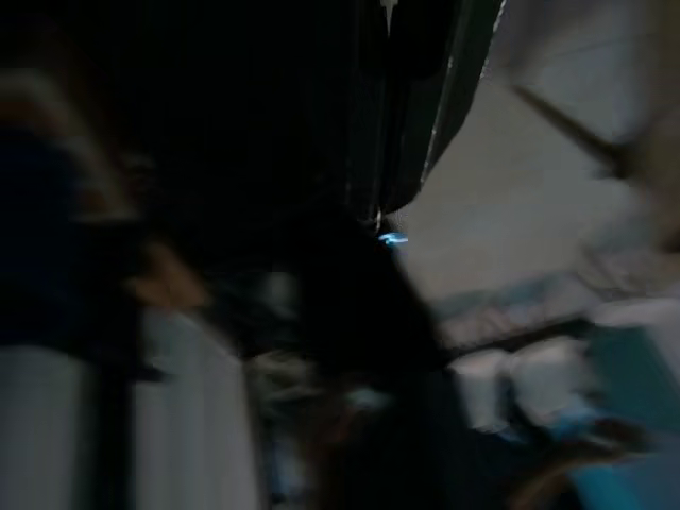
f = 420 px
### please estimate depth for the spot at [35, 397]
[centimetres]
About 82.8 centimeters

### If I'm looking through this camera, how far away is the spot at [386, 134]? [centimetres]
About 7.5 centimeters

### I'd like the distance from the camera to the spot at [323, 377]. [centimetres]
About 91.9 centimeters

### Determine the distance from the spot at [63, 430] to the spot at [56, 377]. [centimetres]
About 10.9 centimeters

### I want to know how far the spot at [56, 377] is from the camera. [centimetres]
About 86.8 centimeters

